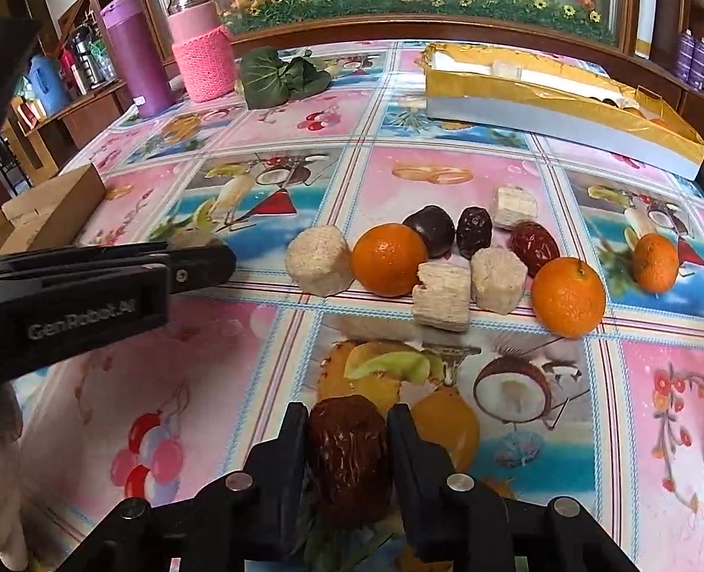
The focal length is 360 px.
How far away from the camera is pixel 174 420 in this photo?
0.133 m

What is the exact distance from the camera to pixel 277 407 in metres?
0.134

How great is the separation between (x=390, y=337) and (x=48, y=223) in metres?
0.285

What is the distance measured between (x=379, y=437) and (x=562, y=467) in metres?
0.073

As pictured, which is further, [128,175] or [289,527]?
[128,175]

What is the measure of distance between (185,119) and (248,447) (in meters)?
0.424

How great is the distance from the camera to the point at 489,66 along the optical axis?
1.198 ft

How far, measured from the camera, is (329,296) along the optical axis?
16.9 centimetres

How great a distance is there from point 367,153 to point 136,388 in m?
0.215

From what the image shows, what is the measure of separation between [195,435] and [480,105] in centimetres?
30.2

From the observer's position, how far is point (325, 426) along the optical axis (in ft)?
0.340

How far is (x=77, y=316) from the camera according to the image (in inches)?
2.66

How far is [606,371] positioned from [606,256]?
77 millimetres

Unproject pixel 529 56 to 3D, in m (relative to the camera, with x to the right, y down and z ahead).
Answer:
(0.222, -0.294, 0.342)

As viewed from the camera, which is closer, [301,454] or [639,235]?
[301,454]

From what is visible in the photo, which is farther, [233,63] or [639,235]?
[233,63]

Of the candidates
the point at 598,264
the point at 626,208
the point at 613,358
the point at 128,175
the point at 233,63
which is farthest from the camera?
the point at 233,63

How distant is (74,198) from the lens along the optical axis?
0.244m

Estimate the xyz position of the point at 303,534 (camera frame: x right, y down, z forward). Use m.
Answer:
(-0.016, 0.084, 0.100)

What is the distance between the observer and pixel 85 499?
10.7 cm

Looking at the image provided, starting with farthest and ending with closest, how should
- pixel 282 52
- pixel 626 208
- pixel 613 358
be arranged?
pixel 282 52 > pixel 626 208 > pixel 613 358

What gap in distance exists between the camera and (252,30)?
3.510 ft

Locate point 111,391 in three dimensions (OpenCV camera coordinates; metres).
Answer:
(-0.122, 0.051, 0.145)
